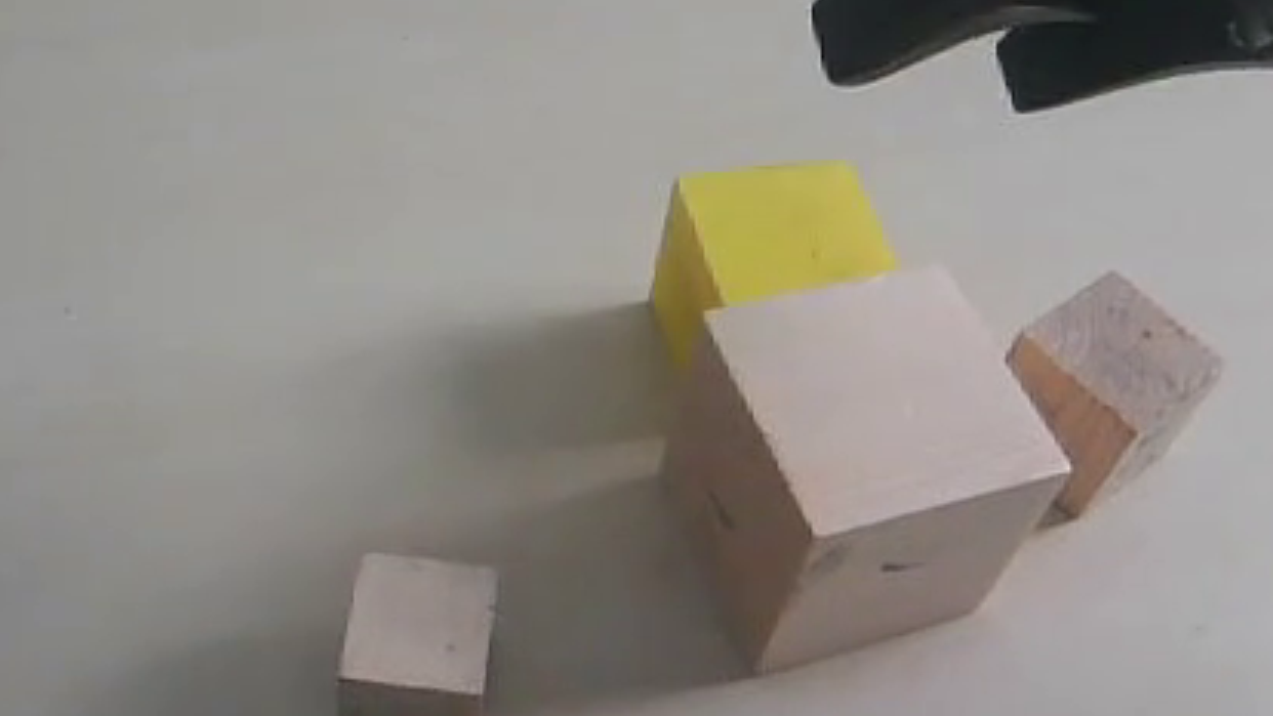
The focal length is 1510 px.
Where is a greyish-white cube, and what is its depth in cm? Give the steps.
Pixel: (422, 616)
Opposite edges: (346, 645), (486, 662)
Span in the image = √((486 − 346)² + (662 − 645)²) = 141 px
True span ≈ 3.7 cm
Distance = focal length × true span ÷ span in the image = 1510 × 3.7 ÷ 141 = 39.6 cm
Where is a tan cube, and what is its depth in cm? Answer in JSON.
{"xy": [865, 465], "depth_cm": 40.3}
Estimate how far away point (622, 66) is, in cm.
59.6
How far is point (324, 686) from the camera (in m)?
0.44
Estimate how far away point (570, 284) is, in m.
0.53
